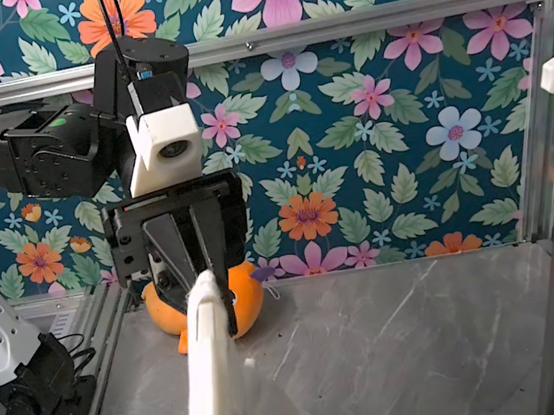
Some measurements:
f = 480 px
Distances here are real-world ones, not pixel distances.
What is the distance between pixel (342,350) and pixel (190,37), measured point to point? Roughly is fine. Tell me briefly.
Straight line: 19 in.
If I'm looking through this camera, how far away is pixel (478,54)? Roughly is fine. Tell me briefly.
Pixel (478,54) sits about 31 in away.
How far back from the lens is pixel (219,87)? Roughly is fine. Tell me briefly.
30 in, roughly.
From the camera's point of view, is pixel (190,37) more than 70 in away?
no
